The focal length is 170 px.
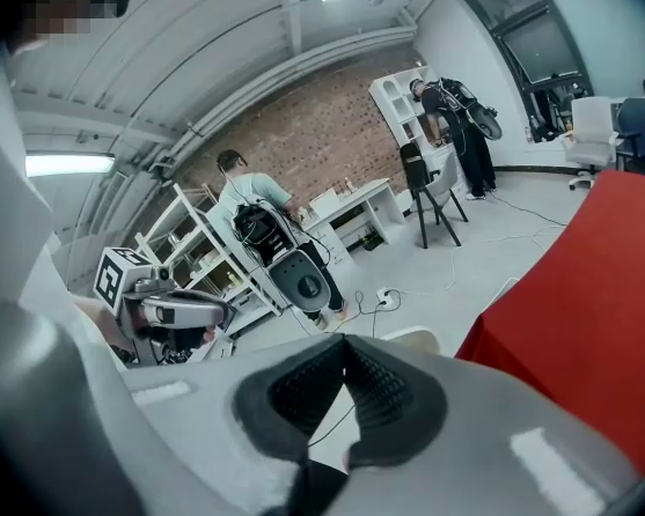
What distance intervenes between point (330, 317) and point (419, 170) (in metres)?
2.073

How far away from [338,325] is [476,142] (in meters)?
2.521

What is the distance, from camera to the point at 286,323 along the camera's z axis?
6.655 feet

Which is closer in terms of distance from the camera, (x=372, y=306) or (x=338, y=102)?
(x=372, y=306)

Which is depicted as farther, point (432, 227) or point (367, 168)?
point (367, 168)

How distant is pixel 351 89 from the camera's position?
5.963 ft

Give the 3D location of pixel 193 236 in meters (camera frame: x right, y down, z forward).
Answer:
(-1.516, -0.237, 1.843)

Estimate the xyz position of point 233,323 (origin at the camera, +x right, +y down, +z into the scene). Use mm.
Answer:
(-1358, 987, 2470)

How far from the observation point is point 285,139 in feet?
6.807

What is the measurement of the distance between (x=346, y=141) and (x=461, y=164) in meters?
1.529

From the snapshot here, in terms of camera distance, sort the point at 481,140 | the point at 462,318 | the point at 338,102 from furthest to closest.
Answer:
the point at 338,102 > the point at 481,140 > the point at 462,318

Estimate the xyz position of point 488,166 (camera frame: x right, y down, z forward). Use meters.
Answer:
(1.939, -1.095, 1.387)

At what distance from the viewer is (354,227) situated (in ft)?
7.959

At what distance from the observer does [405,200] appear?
241.5cm

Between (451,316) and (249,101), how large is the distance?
3.012 metres

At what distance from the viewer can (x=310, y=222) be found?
2078 mm

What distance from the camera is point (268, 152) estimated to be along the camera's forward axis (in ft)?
6.985

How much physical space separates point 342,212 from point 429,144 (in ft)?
5.165

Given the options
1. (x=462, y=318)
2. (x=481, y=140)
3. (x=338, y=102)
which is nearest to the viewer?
(x=462, y=318)

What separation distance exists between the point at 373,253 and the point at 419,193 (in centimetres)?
95.9

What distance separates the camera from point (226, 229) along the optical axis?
1876 millimetres

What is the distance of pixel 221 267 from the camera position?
258.5 cm

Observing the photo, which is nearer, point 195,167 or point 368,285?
point 368,285
